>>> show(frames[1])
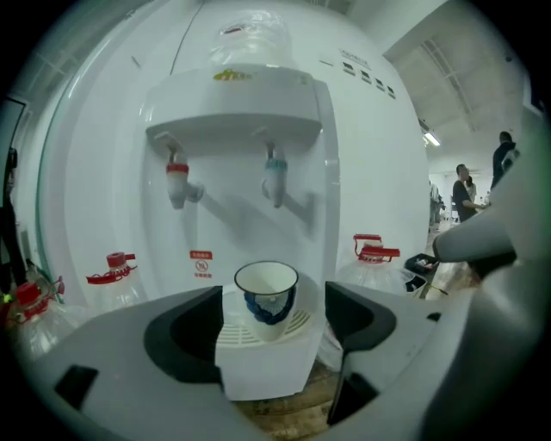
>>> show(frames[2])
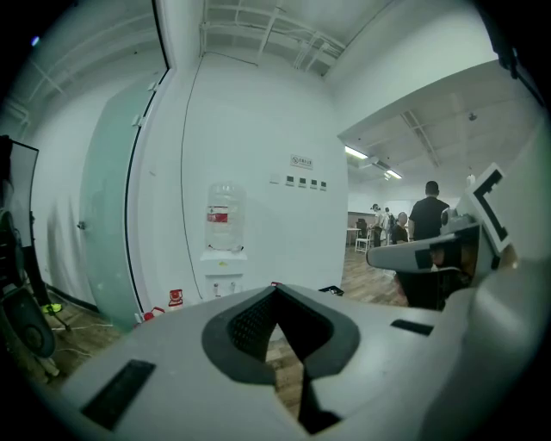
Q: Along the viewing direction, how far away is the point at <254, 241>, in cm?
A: That's 108.5 centimetres.
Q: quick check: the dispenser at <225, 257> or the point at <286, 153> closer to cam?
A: The dispenser at <225, 257> is nearer.
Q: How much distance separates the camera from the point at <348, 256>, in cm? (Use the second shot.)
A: It's about 376.3 centimetres away.
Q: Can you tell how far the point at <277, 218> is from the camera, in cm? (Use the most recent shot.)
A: Close to 115.1 centimetres.
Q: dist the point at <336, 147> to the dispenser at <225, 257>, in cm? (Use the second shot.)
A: Close to 164.3 centimetres.
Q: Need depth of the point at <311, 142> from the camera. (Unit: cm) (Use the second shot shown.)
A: Depth: 124.0 centimetres.
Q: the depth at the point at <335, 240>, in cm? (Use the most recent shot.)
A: Looks like 140.5 centimetres.
